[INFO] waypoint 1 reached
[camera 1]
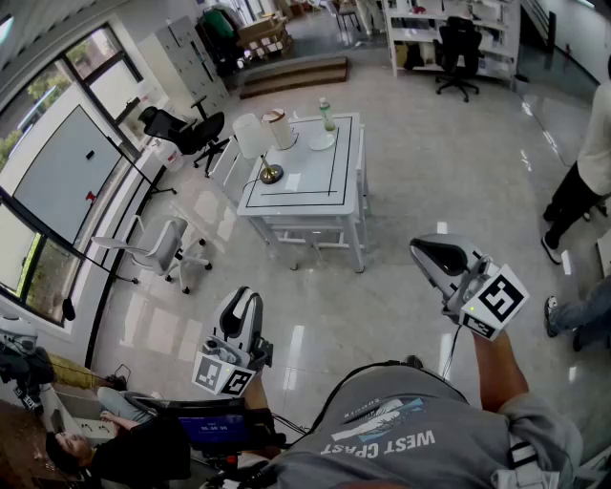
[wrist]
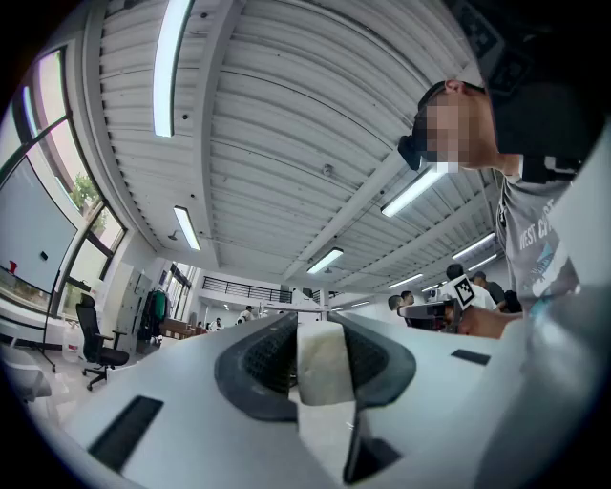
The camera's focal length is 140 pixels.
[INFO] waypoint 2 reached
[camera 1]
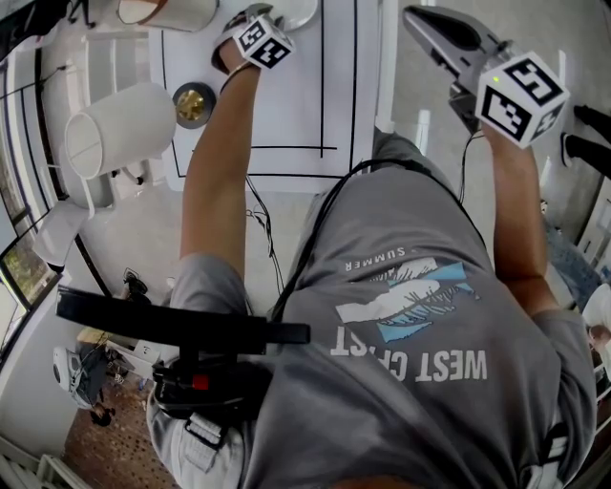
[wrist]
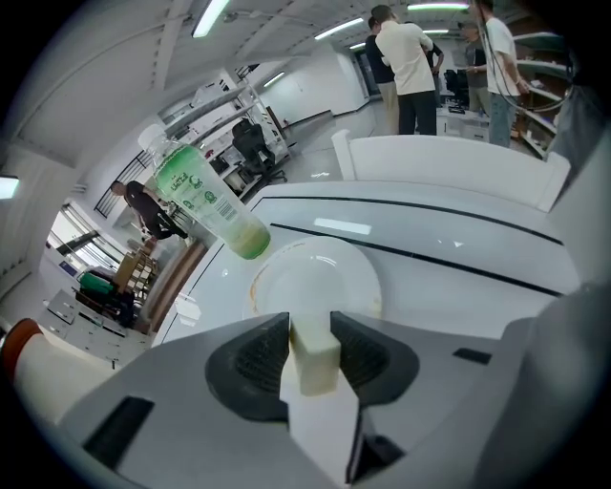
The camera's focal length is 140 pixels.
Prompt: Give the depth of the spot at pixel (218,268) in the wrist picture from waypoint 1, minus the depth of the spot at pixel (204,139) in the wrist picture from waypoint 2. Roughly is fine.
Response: 1.6 m

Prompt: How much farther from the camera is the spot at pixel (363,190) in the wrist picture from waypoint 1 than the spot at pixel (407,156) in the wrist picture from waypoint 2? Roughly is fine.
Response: 1.6 m

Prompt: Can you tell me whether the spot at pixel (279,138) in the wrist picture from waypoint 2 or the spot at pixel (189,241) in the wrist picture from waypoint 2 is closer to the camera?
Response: The spot at pixel (189,241) in the wrist picture from waypoint 2

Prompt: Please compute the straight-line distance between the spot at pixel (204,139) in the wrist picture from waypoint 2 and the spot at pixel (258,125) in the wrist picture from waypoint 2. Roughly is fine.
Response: 1.3 m

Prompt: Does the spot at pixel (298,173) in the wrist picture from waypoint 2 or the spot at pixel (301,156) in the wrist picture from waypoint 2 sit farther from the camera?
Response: The spot at pixel (301,156) in the wrist picture from waypoint 2

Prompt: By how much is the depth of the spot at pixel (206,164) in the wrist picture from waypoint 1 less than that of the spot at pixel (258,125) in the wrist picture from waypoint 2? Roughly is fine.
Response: 0.4 m

